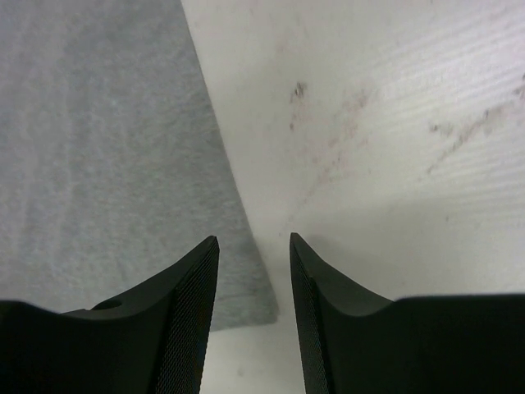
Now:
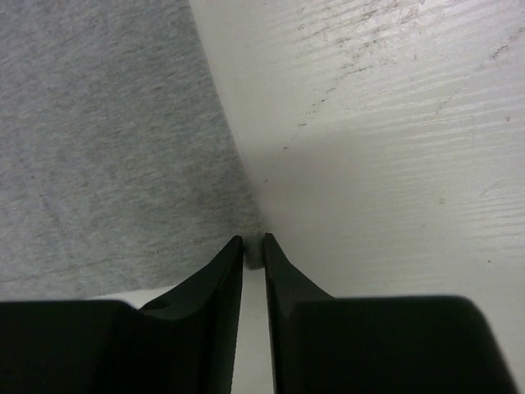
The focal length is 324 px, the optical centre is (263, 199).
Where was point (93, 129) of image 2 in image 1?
[150, 214]
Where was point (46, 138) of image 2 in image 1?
[119, 219]
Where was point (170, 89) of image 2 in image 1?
[200, 189]
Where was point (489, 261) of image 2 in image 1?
hidden
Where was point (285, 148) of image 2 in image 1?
[279, 235]
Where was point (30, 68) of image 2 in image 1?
[115, 173]
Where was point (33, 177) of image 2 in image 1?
[108, 246]
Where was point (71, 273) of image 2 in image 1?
hidden
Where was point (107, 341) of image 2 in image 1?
on the gripper
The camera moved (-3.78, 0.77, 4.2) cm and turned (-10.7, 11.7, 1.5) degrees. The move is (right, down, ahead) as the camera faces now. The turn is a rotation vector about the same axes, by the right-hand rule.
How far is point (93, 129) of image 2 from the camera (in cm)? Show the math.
In image 1: (150, 214)
Lens distortion: small
Without the rotation = (150, 214) rotated by (10.7, -11.7, -1.5) degrees = (67, 156)
Shift in y = 156 - 129 = 27 px
Pixels from centre = 156 - 199 = -43 px
Depth = (focal length * move down - pixels from centre * move ahead) / shift = (324 * 0.77 - (-43) * 4.2) / 27 = (249.48 - (-180.6)) / 27 = 430.08 / 27 = 15.9 cm
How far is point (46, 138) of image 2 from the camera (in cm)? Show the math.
In image 1: (119, 219)
Lens distortion: small
Without the rotation = (119, 219) rotated by (10.7, -11.7, -1.5) degrees = (29, 162)
Shift in y = 162 - 138 = 24 px
Pixels from centre = 162 - 199 = -37 px
Depth = (focal length * move down - pixels from centre * move ahead) / shift = (324 * 0.77 - (-37) * 4.2) / 24 = (249.48 - (-155.4)) / 24 = 404.88 / 24 = 16.9 cm
